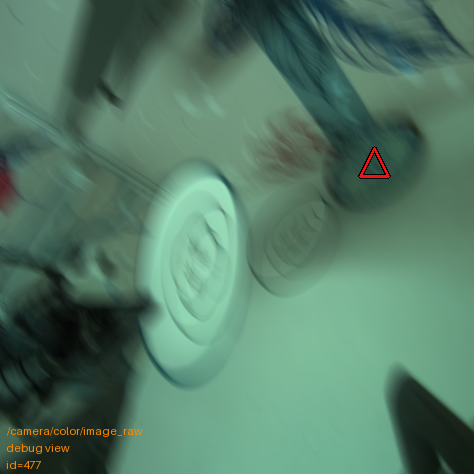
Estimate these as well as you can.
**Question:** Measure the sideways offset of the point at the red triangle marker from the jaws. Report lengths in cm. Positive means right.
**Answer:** 18.8

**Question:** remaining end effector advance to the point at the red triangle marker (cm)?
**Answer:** 36.5

